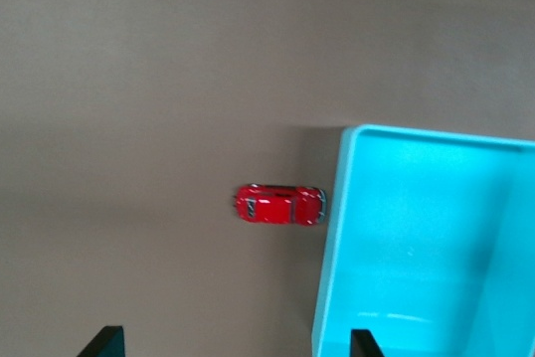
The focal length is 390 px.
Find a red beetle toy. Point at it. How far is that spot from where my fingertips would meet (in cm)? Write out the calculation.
Where the fingertips would meet: pixel (240, 337), depth ≈ 16.4 cm
Red beetle toy: pixel (260, 203), depth ≈ 42.7 cm
Forward = object depth - fingertip depth = 42.7 - 16.4 = 26.3 cm
Right of the fingertips ≈ 0.4 cm
Down from the fingertips ≈ -5.3 cm
Distance = √(forward² + right² + down²) = √(26.3² + 0.4² + (-5.3)²) = 26.8 cm
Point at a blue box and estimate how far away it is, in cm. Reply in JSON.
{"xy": [452, 228], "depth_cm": 47.5}
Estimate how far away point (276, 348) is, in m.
0.520
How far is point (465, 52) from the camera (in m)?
0.421
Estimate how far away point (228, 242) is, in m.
0.481
